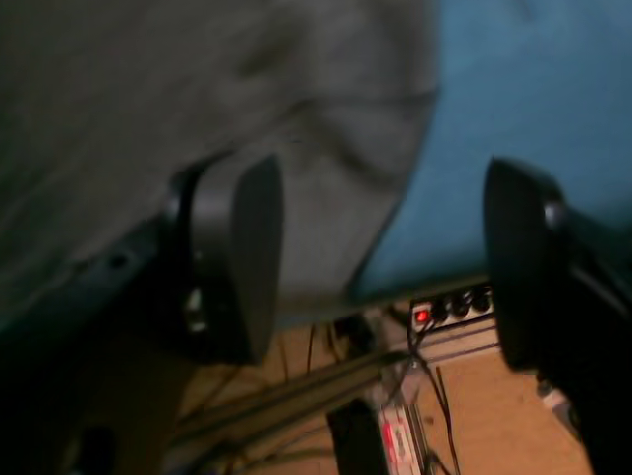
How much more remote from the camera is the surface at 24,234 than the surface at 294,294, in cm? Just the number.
14.5

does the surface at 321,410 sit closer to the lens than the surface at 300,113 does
No

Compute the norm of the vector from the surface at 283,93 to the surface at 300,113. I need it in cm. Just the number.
1.7

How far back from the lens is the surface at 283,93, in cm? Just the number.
25.3

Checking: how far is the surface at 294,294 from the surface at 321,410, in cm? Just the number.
58.1

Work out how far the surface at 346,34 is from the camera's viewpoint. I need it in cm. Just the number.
23.3

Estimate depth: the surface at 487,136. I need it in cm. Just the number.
20.0

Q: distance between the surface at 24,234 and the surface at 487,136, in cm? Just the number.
34.0

